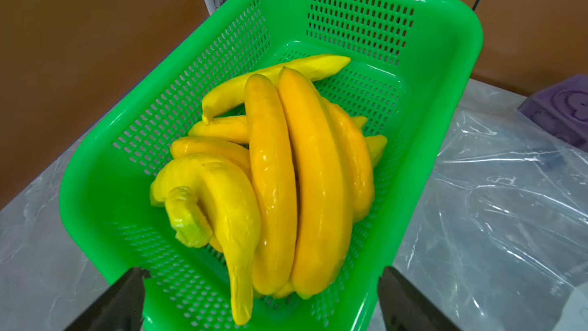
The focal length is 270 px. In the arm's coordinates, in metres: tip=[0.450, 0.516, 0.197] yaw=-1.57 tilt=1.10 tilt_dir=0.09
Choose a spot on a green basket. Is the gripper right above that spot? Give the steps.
Green basket: pixel (459, 60)
Going straight down, the gripper lands at: (294, 313)
Offset right in the image: about 0.160 m
Offset up in the image: about 0.170 m
Image right, in the arm's axes = (cos(yaw), sin(yaw)) = (cos(-1.57), sin(-1.57)) = (0.001, -1.000)
Image up, in the arm's axes = (-sin(yaw), cos(yaw)) = (1.000, 0.001)
Move = offset right * image right + offset up * image up = 0.160 * (0.001, -1.000) + 0.170 * (1.000, 0.001) = (0.170, -0.160) m
Target = tip + move = (0.450, 0.516) + (0.170, -0.160) = (0.620, 0.356) m
Length of the move = sqrt(0.170^2 + (-0.160)^2) = 0.233 m
Lined up (within 0.02 m)? 0.233 >= 0.02, so no
